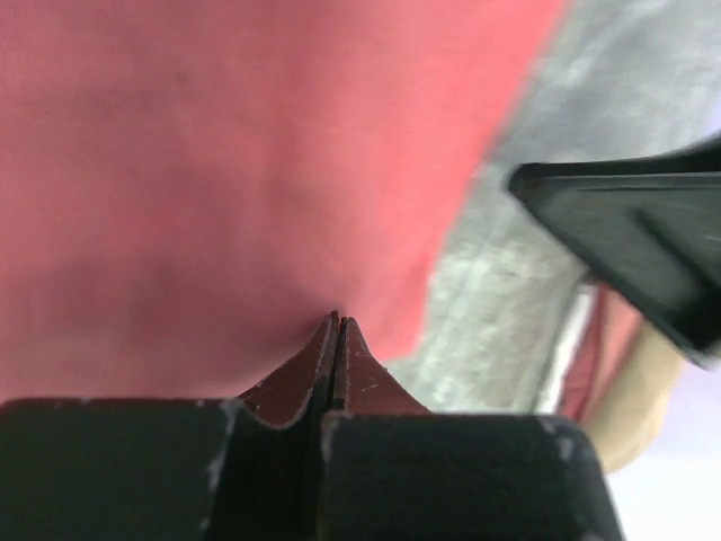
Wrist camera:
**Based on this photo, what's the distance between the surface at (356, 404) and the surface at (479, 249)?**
215 mm

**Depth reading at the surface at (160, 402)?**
34 mm

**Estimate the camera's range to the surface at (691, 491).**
618 mm

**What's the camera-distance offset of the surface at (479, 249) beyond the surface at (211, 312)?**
133 mm

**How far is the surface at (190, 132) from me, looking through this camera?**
119 mm

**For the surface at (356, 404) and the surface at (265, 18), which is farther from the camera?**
The surface at (265, 18)

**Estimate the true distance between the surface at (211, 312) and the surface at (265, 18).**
88 mm

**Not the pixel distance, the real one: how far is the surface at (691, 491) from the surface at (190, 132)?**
797 mm

